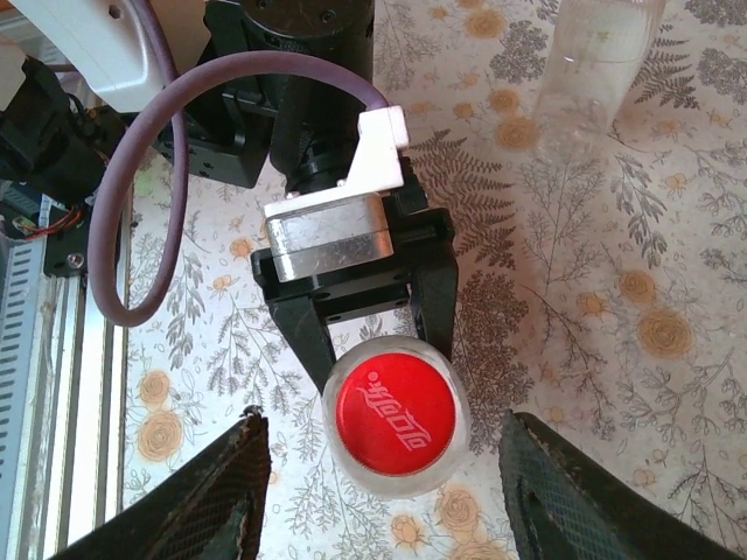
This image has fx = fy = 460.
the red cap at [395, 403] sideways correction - right 0.3 centimetres
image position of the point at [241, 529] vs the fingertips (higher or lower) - lower
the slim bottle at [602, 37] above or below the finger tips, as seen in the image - above
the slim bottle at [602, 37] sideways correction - right 14.3 centimetres
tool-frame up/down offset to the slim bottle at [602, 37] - up 8.3 centimetres
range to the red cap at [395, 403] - 11.3 centimetres
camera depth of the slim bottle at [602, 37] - 28.8 centimetres
